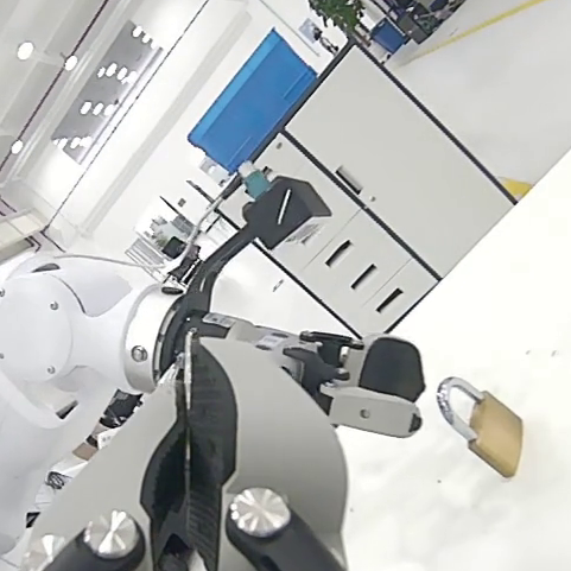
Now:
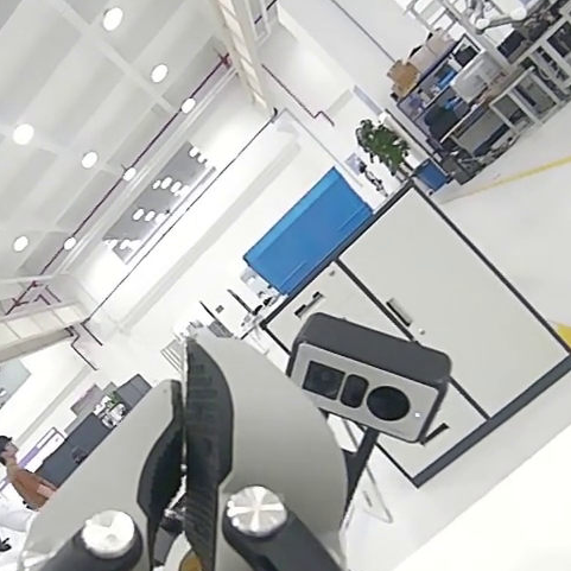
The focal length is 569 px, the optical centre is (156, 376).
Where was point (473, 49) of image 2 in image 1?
out of view
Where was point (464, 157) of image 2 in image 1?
[420, 13]
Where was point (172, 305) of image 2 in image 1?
[132, 203]
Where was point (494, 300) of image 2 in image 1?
[443, 159]
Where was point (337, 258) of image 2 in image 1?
[283, 128]
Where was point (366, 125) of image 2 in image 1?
out of view
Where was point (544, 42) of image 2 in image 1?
out of view
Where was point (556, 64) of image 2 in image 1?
out of view
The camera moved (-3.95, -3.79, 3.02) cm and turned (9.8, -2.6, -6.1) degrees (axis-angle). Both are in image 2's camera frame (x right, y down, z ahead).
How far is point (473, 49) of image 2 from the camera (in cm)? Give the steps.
Same point in image 1: out of view, so can't triangulate
Estimated depth ≈ 549.9 cm
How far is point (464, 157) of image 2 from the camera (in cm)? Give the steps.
Same point in image 1: (420, 13)
Lens distortion: too large to triangulate
Estimated depth ≈ 582.5 cm
